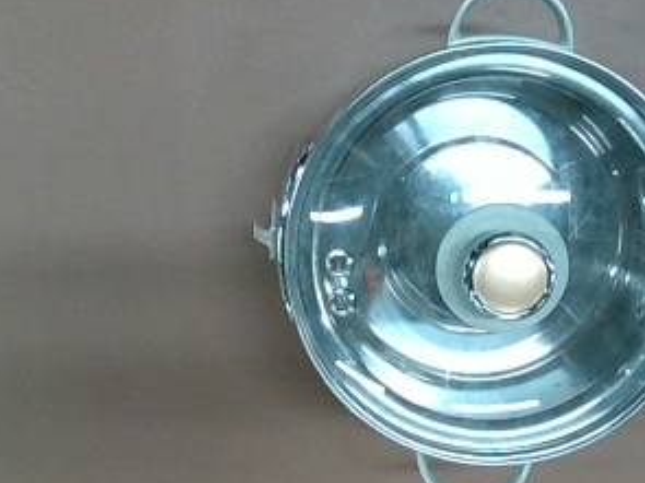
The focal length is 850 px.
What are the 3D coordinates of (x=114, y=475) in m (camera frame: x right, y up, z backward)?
(-0.155, -0.175, -0.645)

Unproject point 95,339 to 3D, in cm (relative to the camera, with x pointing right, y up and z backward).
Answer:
(-16.6, -7.2, -63.1)

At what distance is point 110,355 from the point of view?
24.88 inches

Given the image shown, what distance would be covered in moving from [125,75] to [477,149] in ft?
0.827

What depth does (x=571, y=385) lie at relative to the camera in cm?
52.1

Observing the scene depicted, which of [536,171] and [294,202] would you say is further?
[536,171]

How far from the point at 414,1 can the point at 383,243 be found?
17.4 centimetres

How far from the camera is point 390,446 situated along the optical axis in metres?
0.629

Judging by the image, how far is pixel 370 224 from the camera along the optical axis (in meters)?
0.533

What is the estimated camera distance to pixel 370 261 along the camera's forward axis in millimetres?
535

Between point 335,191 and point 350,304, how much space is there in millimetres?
71

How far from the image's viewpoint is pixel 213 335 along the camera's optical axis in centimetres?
62.5

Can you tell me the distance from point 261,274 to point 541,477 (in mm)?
257

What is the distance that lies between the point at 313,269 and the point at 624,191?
0.634 ft

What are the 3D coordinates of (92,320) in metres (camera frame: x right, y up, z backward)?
(-0.167, -0.057, -0.629)

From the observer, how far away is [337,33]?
1.928 feet

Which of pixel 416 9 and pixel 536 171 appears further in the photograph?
pixel 416 9

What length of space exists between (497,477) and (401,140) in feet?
0.891

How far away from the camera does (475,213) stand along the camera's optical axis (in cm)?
44.7

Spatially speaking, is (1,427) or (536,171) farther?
(1,427)

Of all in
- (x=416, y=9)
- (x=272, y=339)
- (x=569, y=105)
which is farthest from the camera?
(x=272, y=339)

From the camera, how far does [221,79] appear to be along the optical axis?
23.54 inches

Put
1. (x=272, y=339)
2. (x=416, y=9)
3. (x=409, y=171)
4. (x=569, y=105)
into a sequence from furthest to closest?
(x=272, y=339) > (x=416, y=9) > (x=409, y=171) > (x=569, y=105)
